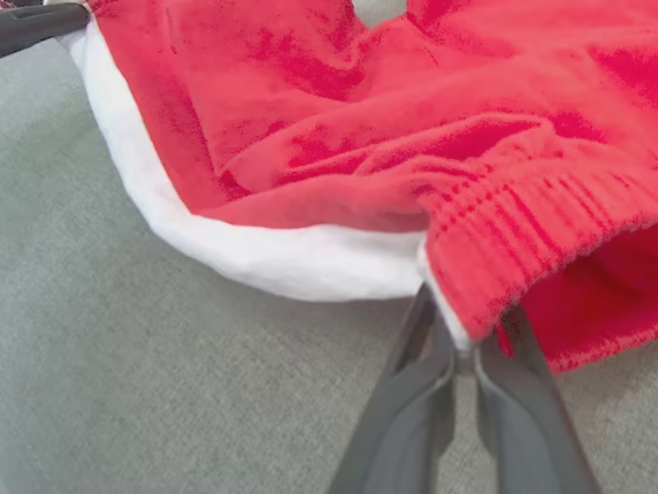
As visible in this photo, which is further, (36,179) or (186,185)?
(36,179)

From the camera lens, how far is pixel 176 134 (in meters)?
0.250

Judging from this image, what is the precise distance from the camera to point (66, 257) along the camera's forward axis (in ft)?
0.863

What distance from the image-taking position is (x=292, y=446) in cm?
16.4

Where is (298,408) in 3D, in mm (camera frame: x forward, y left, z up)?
(170, 8, -47)

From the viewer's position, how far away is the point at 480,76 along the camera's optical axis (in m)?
0.181

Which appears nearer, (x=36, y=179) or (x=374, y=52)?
(x=374, y=52)

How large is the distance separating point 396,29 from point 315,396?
176 mm

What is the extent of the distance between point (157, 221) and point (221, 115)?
1.95 inches

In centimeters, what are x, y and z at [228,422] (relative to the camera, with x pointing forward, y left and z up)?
(18.0, 2.9, -5.2)

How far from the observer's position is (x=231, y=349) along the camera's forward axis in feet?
0.638

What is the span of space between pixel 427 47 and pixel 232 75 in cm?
8.2

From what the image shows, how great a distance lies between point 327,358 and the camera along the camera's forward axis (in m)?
0.175

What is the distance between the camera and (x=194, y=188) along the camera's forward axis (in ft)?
0.731

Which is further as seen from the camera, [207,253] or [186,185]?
[186,185]

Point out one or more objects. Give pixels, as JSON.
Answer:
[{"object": "ribbed waistband", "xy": [578, 218]}]

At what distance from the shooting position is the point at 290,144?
0.669 feet

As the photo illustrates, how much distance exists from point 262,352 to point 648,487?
0.120 m
